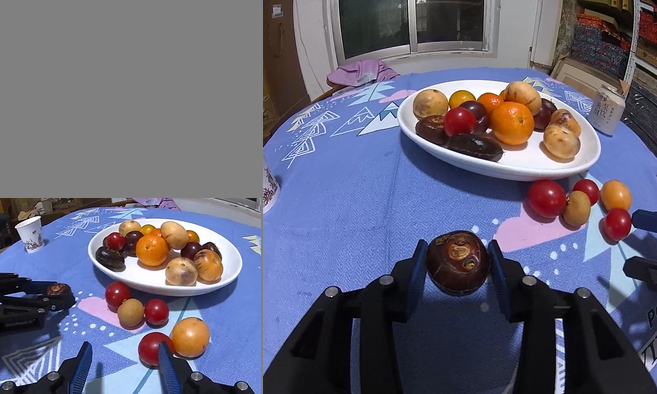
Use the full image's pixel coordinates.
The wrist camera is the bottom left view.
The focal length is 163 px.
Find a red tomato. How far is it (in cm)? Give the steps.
Pixel: (151, 347)
Edge pixels: (140, 360), (168, 336)
Span in pixels = √((168 − 140)² + (360 − 336)²) = 37 px
Real span ≈ 3.2 cm
Distance = focal length × real span ÷ span in pixels = 163 × 3.2 ÷ 37 = 14.1 cm
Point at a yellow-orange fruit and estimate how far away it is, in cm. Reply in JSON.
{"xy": [190, 337], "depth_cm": 13.2}
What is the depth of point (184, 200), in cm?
106.3
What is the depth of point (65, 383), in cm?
6.8
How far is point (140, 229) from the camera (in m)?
0.286
